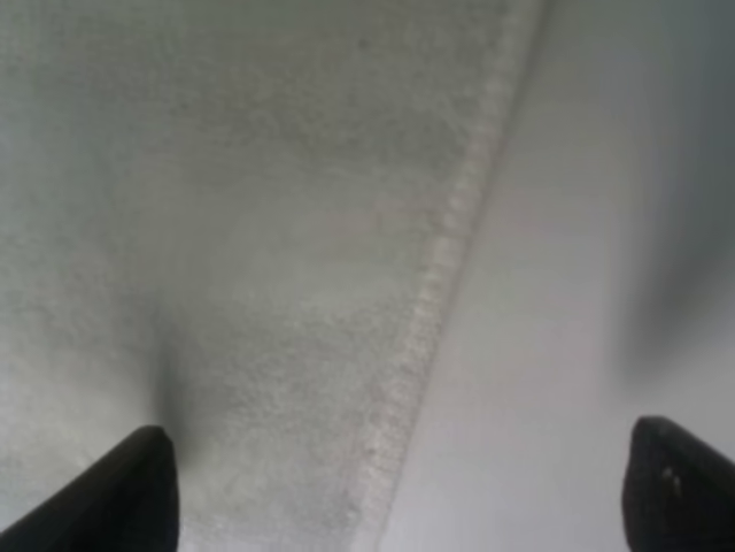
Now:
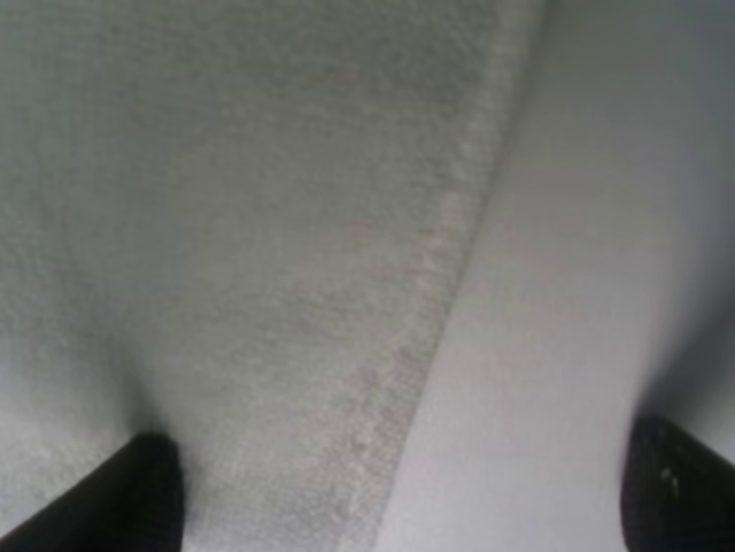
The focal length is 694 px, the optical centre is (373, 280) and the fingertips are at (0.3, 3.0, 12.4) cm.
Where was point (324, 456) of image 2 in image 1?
[337, 464]
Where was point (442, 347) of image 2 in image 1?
[439, 359]
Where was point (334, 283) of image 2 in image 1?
[344, 309]
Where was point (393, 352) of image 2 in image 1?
[395, 369]
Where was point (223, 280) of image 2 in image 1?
[253, 303]
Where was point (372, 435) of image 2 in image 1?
[380, 440]
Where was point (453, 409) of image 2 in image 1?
[448, 417]
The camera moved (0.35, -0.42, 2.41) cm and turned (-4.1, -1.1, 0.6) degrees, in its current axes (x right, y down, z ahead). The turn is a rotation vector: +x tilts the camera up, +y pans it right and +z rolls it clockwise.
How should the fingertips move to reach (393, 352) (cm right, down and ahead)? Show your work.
Match in image 1: (395, 369)
Lens distortion: small
Corrected for the turn = (395, 369) rotated by (4.1, 1.1, -0.6) degrees = (409, 319)
Shift in y = 319 - 352 = -33 px
Pixels from centre = 319 - 280 = 39 px
Depth = (focal length * move down - pixels from centre * move ahead) / shift = (694 * (-0.42) - 39 * 2.41) / (-33) = (-291.48 - 93.99) / (-33) = -385.47 / (-33) = 11.7 cm
Right of the camera = (x - centre x) * depth / focal length = (393 - 373) * 11.7 / 694 = 0.3 cm
Down from the camera = (y - centre y) * depth / focal length = (352 - 280) * 11.7 / 694 = 1.2 cm
Offset = (right, down, depth) - fingertips = (0.3, 1.2, 11.7) - (0.3, 3.0, 12.4) = (0.0, -1.8, -0.7) cm
If I closed now, would that point be between the fingertips? no
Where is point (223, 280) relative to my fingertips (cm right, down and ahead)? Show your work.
Match in image 1: (253, 303)
Lens distortion: small
Corrected for the turn = (253, 303) rotated by (4.1, 1.1, -0.6) degrees = (267, 255)
Shift in x = 267 - 223 = 44 px
Pixels from centre = 267 - 373 = -106 px
Depth = (focal length * move right - pixels from centre * move ahead) / shift = (694 * 0.35 - (-106) * 2.41) / 44 = (242.9 - (-255.46)) / 44 = 498.36 / 44 = 11.3 cm
Right of the camera = (x - centre x) * depth / focal length = (223 - 373) * 11.3 / 694 = -2.4 cm
Down from the camera = (y - centre y) * depth / focal length = (280 - 280) * 11.3 / 694 = 0.0 cm
Offset = (right, down, depth) - fingertips = (-2.4, 0.0, 11.3) - (0.3, 3.0, 12.4) = (-2.7, -3.0, -1.1) cm
If I closed now, would that point be between the fingertips? no
